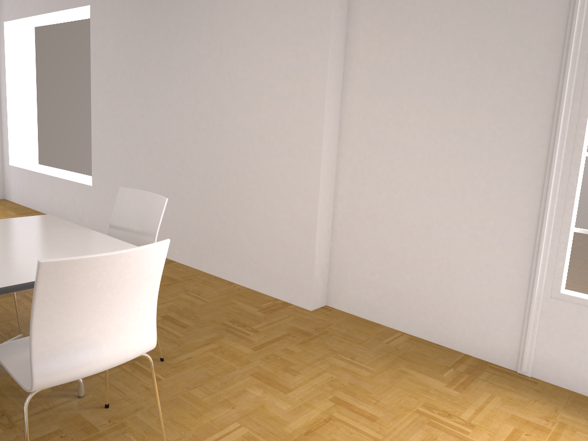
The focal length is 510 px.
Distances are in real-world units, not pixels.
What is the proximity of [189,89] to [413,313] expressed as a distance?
2.66 meters

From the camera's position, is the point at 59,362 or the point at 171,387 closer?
the point at 59,362

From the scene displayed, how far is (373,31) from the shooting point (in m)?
3.42

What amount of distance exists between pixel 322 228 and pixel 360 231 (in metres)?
0.28

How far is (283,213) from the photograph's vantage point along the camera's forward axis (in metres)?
3.86

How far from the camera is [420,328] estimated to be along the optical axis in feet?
11.1

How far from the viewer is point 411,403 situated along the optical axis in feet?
8.53

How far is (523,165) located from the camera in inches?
113

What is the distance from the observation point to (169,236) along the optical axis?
4857 mm

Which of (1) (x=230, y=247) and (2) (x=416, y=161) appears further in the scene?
(1) (x=230, y=247)

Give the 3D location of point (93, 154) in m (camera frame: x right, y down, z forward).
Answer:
(-2.22, -0.62, 5.64)

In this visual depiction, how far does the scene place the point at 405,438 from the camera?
2303mm

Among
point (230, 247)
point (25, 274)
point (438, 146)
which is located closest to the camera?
point (25, 274)

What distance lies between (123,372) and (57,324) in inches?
46.8

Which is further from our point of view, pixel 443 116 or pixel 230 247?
pixel 230 247

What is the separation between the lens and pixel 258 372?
2.82 metres

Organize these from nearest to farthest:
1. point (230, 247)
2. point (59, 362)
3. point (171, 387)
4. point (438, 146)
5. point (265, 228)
1. point (59, 362)
2. point (171, 387)
3. point (438, 146)
4. point (265, 228)
5. point (230, 247)

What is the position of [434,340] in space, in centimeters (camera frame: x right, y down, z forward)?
(92, 86, 334)

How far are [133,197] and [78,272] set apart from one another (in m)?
1.44

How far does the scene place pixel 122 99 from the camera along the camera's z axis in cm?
516

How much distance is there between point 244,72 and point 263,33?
13.1 inches

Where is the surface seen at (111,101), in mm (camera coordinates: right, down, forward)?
(-1895, -1128, 5293)

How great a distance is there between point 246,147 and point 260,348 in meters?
1.65
